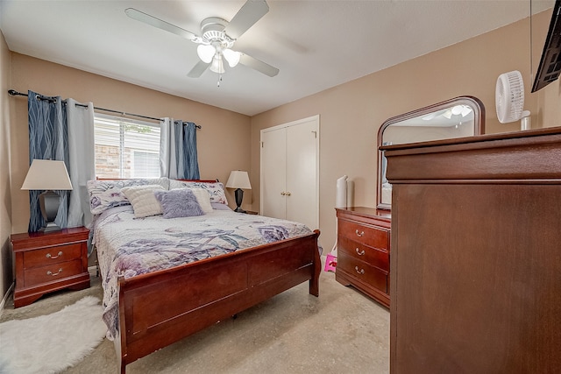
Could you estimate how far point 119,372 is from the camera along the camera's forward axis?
126cm

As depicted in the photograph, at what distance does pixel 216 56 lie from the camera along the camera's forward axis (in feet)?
6.86

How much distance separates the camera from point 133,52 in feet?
7.84

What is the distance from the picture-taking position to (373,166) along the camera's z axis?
2.76 m

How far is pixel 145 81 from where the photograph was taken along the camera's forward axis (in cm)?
304

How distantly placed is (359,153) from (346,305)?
1.75 m

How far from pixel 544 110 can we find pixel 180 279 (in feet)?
8.43

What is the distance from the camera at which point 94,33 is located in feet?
6.84

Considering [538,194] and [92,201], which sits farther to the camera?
[92,201]

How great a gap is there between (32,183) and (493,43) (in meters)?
4.31

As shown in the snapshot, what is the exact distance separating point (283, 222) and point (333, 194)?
125 centimetres

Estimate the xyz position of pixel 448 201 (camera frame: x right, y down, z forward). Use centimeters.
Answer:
(35, 3, 48)

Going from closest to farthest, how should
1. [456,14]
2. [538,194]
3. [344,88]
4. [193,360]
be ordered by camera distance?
[538,194] < [193,360] < [456,14] < [344,88]

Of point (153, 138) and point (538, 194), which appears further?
point (153, 138)

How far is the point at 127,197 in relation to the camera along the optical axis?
2.65m

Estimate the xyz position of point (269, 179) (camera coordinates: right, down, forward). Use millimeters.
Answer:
(-203, -130, 4297)

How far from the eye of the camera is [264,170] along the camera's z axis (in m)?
4.39

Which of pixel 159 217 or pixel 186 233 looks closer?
pixel 186 233

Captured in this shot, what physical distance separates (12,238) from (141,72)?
2.12m

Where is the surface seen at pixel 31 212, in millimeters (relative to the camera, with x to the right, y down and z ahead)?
(-2585, 264, 2410)

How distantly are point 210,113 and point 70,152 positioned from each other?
2006 mm

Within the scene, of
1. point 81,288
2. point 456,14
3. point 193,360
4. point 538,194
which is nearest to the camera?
point 538,194

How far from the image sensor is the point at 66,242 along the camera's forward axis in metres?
2.28
